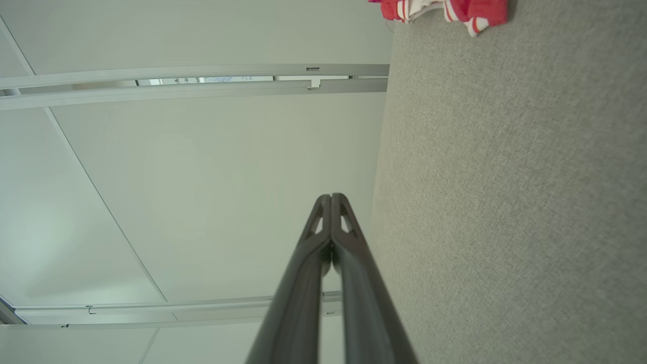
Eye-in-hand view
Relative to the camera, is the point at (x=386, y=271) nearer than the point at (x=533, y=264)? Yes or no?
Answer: no
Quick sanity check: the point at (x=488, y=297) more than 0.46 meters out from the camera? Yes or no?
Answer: no
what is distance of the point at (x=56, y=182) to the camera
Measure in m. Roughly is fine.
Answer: approx. 0.83 meters
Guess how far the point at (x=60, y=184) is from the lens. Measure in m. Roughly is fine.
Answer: approx. 0.84 meters
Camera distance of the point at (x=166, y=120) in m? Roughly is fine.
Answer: approx. 0.74 meters
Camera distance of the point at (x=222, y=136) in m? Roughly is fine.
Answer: approx. 0.78 meters
